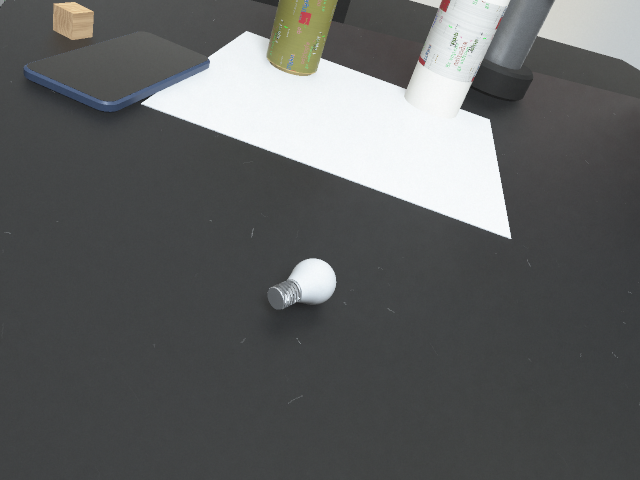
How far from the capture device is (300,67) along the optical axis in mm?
536

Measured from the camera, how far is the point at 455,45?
52.7 cm

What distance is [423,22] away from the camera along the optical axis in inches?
170.05

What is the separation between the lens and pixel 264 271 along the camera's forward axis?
0.292m

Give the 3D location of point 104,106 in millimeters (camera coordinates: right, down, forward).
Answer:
(-145, -90, 372)

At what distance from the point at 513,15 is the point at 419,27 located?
3752 mm

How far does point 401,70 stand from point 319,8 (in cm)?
19.0

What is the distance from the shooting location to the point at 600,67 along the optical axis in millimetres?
5016

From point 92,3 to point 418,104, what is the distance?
0.338m

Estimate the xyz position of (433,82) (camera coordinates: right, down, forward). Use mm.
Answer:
(113, -157, 551)

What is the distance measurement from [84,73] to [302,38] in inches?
8.19

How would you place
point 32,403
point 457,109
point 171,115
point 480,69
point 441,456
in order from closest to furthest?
point 32,403 → point 441,456 → point 171,115 → point 457,109 → point 480,69

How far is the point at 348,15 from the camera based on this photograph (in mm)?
3770

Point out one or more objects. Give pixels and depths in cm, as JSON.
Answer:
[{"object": "phone", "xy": [117, 70], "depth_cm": 41.5}]

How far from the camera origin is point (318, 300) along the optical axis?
27.1 centimetres

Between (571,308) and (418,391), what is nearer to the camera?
(418,391)

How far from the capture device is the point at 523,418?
261mm

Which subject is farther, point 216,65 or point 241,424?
point 216,65
